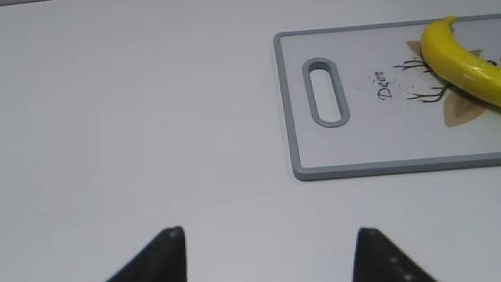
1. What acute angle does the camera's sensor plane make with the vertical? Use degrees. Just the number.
49
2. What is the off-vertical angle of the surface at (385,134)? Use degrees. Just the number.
90
